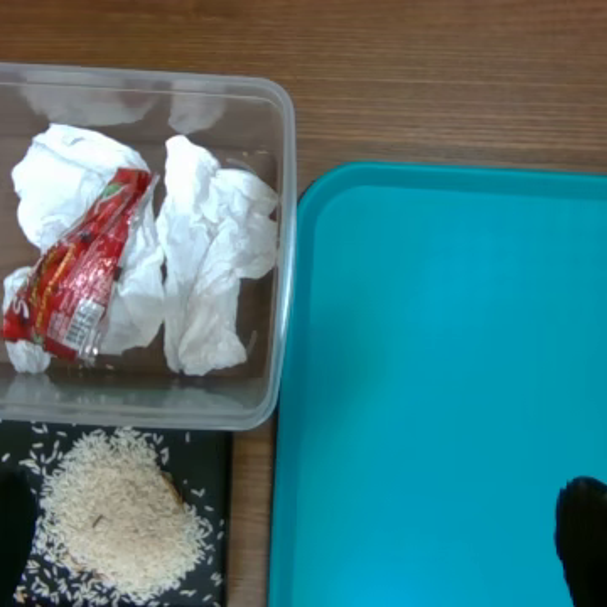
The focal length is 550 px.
**how far sideways is the teal tray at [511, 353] from the tool tip
a: right: 14.7 centimeters
b: left: 14.7 centimeters**
a

**How far is the teal tray beyond where the jaws currently end, along the gripper axis?
a: 211.8 centimeters
b: 104.5 centimeters
c: 25.4 centimeters
d: 51.5 centimeters**
c

